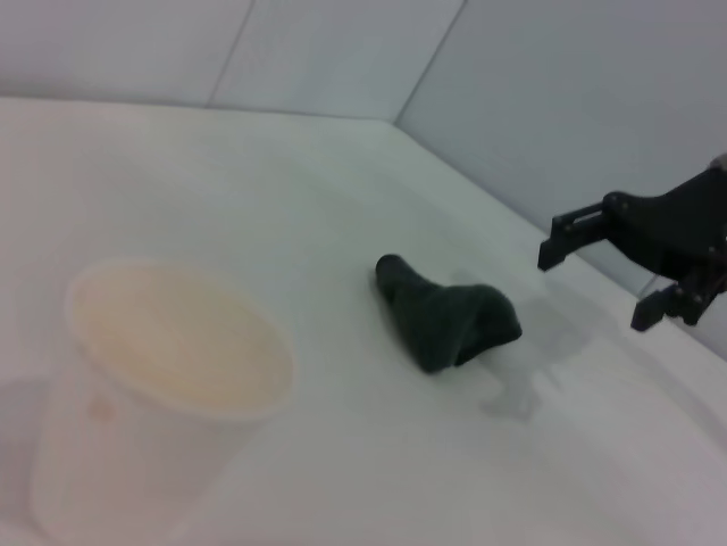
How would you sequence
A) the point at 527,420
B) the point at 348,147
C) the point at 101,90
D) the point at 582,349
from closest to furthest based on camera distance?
1. the point at 527,420
2. the point at 101,90
3. the point at 582,349
4. the point at 348,147

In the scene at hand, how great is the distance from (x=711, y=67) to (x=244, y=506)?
2.363 ft

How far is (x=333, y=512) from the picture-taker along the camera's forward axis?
0.979 ft

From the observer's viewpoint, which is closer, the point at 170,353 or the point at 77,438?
the point at 77,438

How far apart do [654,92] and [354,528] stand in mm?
675

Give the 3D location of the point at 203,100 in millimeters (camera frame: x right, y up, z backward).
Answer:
(-135, 156, -618)

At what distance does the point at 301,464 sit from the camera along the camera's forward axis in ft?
1.02

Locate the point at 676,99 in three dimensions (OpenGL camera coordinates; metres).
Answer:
(0.358, 0.198, -0.781)

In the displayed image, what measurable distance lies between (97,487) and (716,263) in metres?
0.32

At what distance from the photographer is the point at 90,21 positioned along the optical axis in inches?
18.69

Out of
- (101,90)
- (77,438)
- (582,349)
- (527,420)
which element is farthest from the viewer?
(582,349)

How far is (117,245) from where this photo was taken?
1.241 feet

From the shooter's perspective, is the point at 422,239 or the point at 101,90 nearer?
the point at 101,90

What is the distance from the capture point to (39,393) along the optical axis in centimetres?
27.0

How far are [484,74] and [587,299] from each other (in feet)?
1.07

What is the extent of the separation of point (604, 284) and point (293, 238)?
478mm

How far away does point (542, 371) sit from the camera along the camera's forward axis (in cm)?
53.0

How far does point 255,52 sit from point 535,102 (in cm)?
38.8

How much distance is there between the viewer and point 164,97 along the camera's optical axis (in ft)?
1.89

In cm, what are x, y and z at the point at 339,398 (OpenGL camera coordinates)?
(-0.9, -6.5, -36.7)

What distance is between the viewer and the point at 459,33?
0.89 metres

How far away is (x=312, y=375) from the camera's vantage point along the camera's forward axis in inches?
14.63

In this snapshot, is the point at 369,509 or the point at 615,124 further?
the point at 615,124
